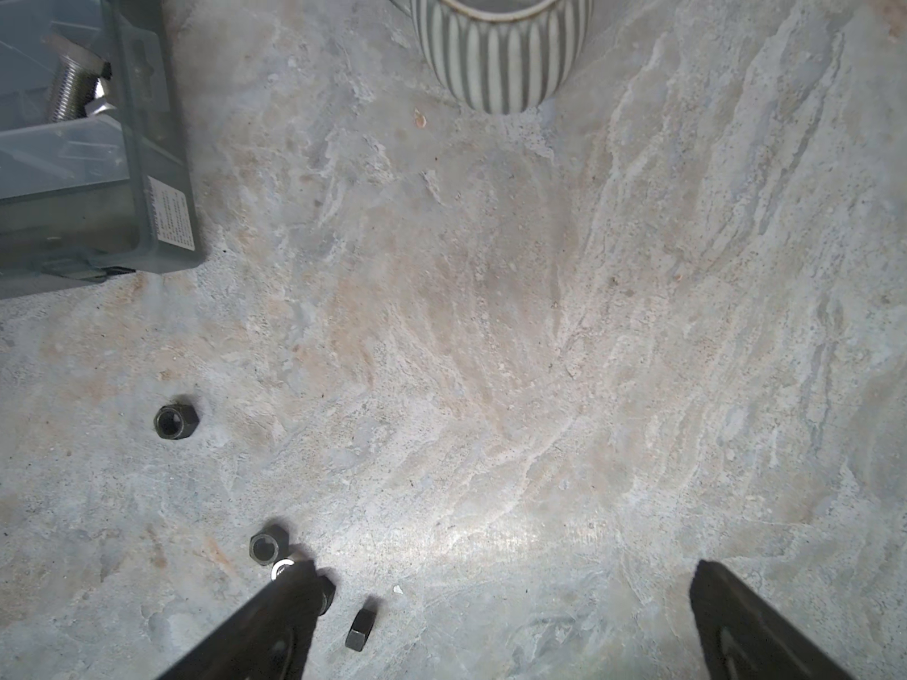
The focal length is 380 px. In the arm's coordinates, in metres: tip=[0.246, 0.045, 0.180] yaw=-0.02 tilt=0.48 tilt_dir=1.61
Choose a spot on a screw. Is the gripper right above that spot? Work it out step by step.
Screw: at (73, 87)
Going straight down, the gripper lands at: (506, 446)
Error right in the image ~ -0.255 m
Error up in the image ~ 0.209 m
Image right, in the arm's axes = (cos(yaw), sin(yaw)) = (cos(-0.02), sin(-0.02)) = (1.000, -0.020)
Image up, in the arm's axes = (-sin(yaw), cos(yaw)) = (0.020, 1.000)
Move = error right * image right + error up * image up = -0.255 * (1.000, -0.020) + 0.209 * (0.020, 1.000) = (-0.251, 0.214) m
Target = tip + move = (0.246, 0.045) + (-0.251, 0.214) = (-0.005, 0.259) m
Length of the move = sqrt((-0.251)**2 + 0.214**2) = 0.330 m
Lined up (within 0.02 m)? 0.330 >= 0.02, so no
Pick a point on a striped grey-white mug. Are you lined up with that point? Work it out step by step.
Striped grey-white mug: at (500, 46)
Going straight down, the gripper lands at: (506, 446)
Error right in the image ~ -0.001 m
Error up in the image ~ 0.199 m
Image right, in the arm's axes = (cos(yaw), sin(yaw)) = (cos(-0.02), sin(-0.02)) = (1.000, -0.020)
Image up, in the arm's axes = (-sin(yaw), cos(yaw)) = (0.020, 1.000)
Move = error right * image right + error up * image up = -0.001 * (1.000, -0.020) + 0.199 * (0.020, 1.000) = (0.003, 0.199) m
Target = tip + move = (0.246, 0.045) + (0.003, 0.199) = (0.249, 0.244) m
Length of the move = sqrt(0.003**2 + 0.199**2) = 0.199 m
Lined up (within 0.02 m)? 0.199 >= 0.02, so no
